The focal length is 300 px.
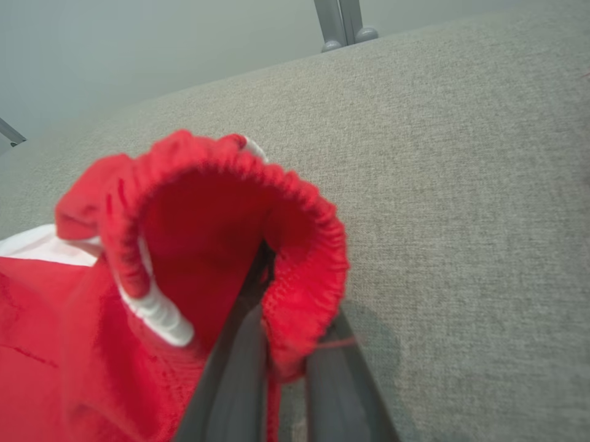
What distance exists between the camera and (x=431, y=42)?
0.230 m

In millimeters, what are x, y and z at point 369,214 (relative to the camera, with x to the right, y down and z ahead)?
(37, -3, 154)

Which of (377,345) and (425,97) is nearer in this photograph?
(377,345)

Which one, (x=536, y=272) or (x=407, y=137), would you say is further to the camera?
(x=407, y=137)

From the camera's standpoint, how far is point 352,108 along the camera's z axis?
206mm

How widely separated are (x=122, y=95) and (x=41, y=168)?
0.406 m

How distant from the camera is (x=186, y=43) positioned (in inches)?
21.44

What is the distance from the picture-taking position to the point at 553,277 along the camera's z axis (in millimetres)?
118

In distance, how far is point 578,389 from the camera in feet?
0.325

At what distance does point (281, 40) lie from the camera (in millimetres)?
531

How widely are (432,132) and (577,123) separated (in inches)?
2.60

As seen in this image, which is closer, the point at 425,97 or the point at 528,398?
the point at 528,398

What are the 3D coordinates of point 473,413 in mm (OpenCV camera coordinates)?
(60, 65, 103)

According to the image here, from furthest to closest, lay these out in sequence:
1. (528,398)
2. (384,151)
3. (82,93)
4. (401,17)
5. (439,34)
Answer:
(82,93)
(401,17)
(439,34)
(384,151)
(528,398)

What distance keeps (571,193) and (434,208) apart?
5.5 cm

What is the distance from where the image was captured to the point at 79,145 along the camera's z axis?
32.3 cm

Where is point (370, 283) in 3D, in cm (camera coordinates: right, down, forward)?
(3.3, 2.8, 13.5)

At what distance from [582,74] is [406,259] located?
15.2 cm

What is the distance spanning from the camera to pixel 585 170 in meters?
0.136

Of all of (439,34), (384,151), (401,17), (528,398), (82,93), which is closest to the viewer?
(528,398)

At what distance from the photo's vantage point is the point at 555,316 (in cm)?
11.1

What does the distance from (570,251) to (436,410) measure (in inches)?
3.19

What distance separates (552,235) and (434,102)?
10.1 cm
